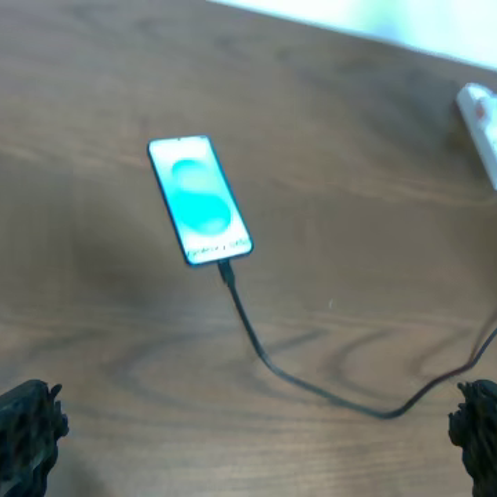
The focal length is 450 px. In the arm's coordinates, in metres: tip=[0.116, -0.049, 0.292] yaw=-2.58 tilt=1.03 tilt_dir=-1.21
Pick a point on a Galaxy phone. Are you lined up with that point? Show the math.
Galaxy phone: pixel (202, 200)
Where the gripper would land if it went straight down: (122, 486)
Error right in the image ≈ 0.041 m
Error up in the image ≈ 0.275 m
Image right, in the arm's axes = (cos(yaw), sin(yaw)) = (cos(-2.58), sin(-2.58)) = (-0.846, -0.533)
Image up, in the arm's axes = (-sin(yaw), cos(yaw)) = (0.533, -0.846)
Move = error right * image right + error up * image up = 0.041 * (-0.846, -0.533) + 0.275 * (0.533, -0.846) = (0.112, -0.255) m
Goal = tip + move = (0.116, -0.049) + (0.112, -0.255) = (0.228, -0.304) m
Distance to move = sqrt(0.112^2 + (-0.255)^2) = 0.279 m
Lined up (within 0.02 m)? 0.279 >= 0.02, so no
